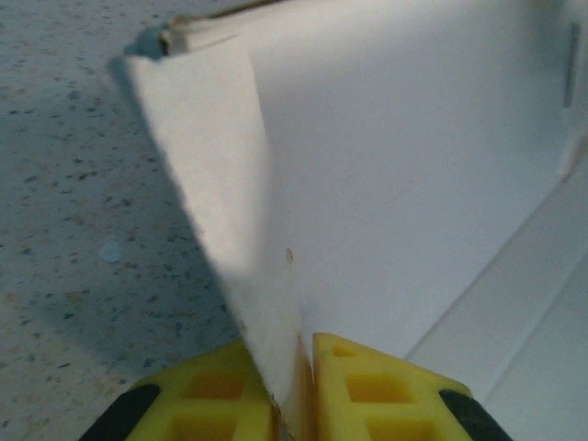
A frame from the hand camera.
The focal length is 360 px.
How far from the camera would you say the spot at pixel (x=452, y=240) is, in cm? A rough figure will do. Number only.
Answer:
15
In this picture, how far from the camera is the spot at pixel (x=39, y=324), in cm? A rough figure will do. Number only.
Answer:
11
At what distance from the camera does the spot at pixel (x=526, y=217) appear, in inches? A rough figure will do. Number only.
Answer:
7
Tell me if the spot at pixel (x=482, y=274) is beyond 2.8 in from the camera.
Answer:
Yes
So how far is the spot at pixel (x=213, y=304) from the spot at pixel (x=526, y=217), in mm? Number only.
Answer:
146
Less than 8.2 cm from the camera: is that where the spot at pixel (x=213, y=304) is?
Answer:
No
